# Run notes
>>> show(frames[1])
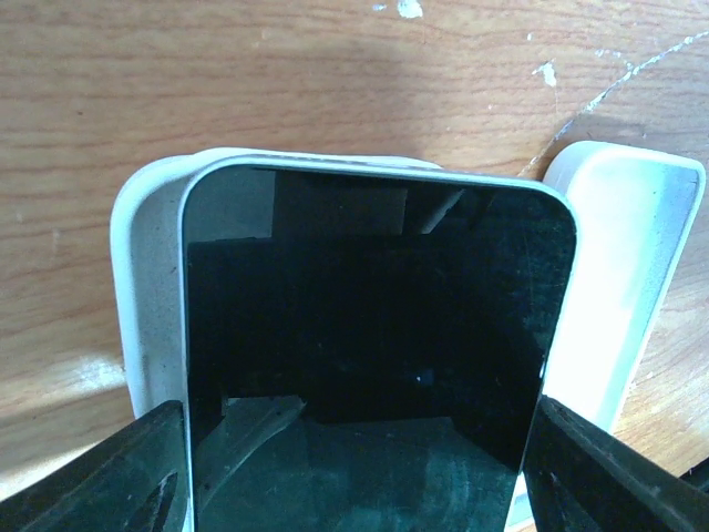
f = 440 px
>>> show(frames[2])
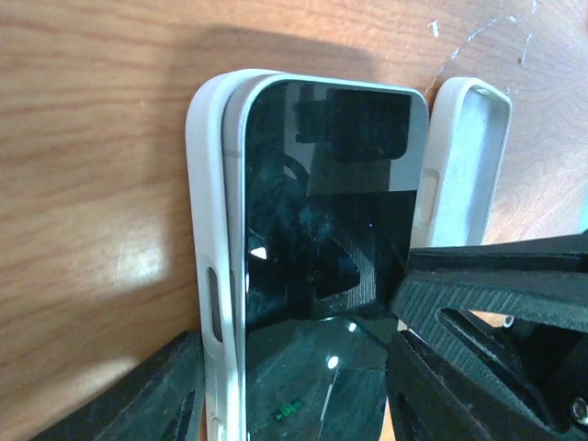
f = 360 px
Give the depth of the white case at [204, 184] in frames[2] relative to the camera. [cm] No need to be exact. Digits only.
8

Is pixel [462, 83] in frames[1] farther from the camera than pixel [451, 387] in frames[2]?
Yes.

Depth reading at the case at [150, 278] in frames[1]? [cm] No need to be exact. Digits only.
9

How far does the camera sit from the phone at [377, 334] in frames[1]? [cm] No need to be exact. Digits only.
8

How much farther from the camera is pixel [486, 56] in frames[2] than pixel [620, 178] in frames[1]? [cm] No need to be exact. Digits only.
4

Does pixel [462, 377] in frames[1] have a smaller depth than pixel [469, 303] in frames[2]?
Yes.

